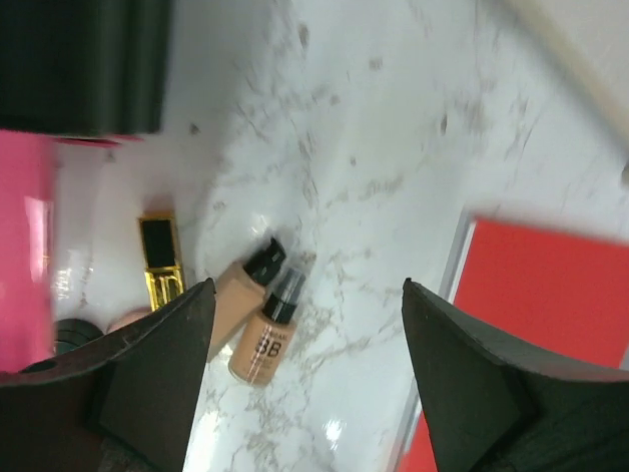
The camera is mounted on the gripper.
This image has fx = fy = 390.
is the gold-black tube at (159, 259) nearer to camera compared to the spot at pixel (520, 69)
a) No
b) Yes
b)
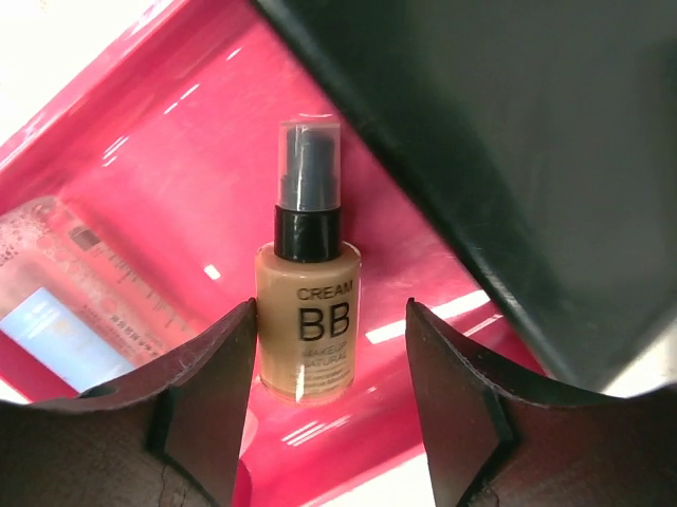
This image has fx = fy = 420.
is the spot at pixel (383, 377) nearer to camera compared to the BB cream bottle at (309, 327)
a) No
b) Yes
a)
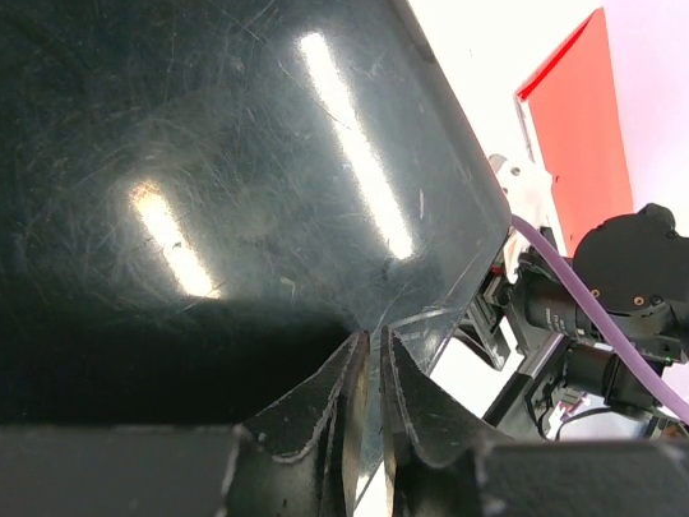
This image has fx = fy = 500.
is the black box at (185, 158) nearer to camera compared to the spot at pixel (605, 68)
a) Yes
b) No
a)
